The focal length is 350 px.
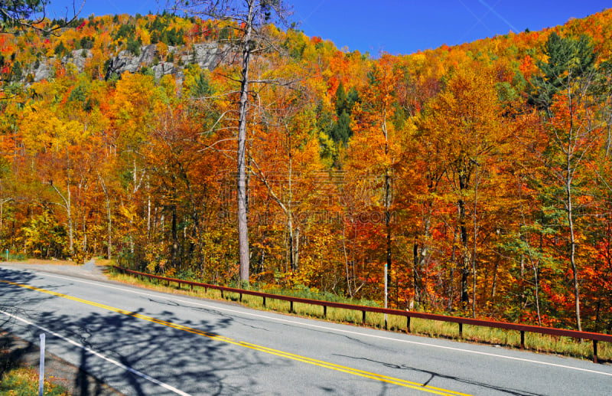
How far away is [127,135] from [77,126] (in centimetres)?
1110

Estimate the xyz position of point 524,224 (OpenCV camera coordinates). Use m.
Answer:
(10.29, 1.26, 16.52)

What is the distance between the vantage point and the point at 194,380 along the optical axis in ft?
22.8

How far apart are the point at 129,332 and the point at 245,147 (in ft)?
45.6

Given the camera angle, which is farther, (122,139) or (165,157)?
(122,139)

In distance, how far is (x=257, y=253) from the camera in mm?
28469

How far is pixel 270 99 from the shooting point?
71.7 feet

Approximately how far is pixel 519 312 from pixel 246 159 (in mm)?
17137

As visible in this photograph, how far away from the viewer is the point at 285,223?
2245 cm

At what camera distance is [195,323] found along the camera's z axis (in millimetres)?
11055

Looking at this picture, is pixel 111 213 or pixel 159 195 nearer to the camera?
pixel 159 195

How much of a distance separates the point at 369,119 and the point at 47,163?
32852 mm

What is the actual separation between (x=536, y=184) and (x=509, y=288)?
625 cm

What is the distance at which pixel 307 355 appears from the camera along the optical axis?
27.4 ft

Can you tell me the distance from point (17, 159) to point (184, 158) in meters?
34.0

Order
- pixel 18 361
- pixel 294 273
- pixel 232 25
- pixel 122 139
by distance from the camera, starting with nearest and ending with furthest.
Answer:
pixel 18 361 → pixel 232 25 → pixel 294 273 → pixel 122 139

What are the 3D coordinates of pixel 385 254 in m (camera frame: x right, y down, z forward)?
(5.13, 3.63, 22.48)

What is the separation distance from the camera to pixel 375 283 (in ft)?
83.9

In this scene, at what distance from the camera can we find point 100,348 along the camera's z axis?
8.77 m

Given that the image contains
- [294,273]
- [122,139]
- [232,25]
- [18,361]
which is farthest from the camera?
[122,139]

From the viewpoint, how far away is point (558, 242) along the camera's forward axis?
1992cm

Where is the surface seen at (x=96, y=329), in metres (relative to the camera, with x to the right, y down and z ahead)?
(-6.21, 3.89, 10.37)

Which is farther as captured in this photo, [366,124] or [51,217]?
[51,217]
